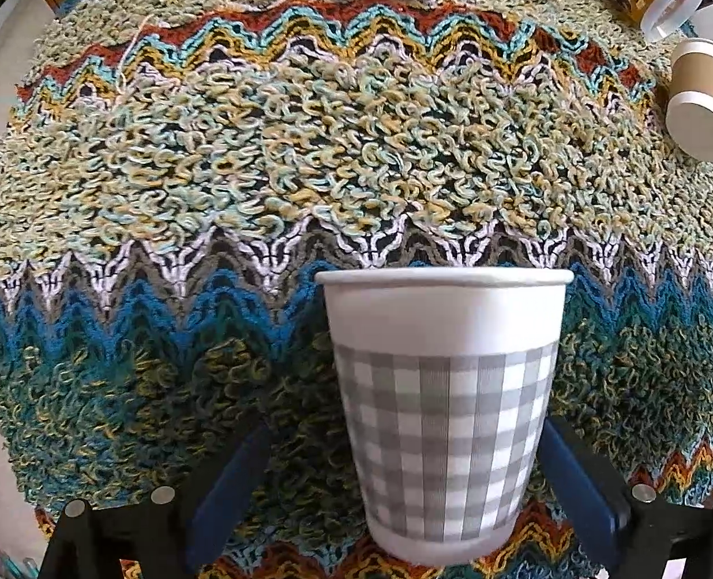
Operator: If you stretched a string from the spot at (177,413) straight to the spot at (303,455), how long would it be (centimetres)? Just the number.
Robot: 5.5
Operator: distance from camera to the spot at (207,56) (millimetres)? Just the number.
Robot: 136
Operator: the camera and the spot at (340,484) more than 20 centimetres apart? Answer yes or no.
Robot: no
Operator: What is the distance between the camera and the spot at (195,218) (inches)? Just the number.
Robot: 5.1
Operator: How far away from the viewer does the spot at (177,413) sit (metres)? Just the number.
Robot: 0.126
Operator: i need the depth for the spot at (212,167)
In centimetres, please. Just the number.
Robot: 13.2
